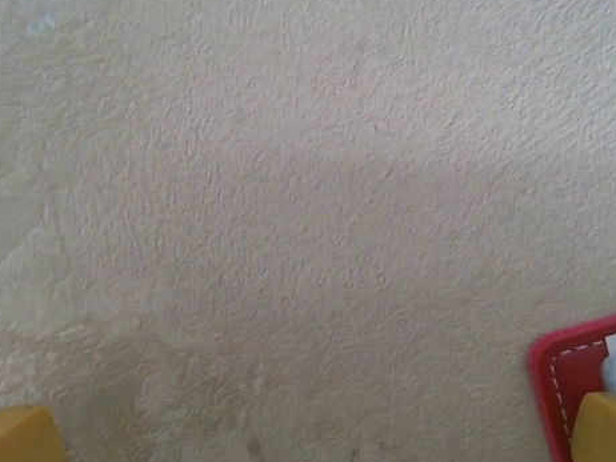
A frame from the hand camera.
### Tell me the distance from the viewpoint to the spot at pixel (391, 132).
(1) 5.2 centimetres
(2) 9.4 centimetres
2

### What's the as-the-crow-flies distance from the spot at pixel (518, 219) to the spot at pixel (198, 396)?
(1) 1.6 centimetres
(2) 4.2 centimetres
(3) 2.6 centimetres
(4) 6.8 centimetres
4

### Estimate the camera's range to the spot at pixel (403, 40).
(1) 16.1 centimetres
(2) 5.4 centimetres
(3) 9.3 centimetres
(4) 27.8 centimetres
3

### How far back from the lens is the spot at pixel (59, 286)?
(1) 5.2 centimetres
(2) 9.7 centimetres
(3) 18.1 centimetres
2

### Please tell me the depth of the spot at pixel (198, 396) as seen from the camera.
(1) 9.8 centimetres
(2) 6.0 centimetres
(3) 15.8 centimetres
1

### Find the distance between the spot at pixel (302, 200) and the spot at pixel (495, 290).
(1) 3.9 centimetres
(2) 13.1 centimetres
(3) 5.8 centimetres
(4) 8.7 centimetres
1

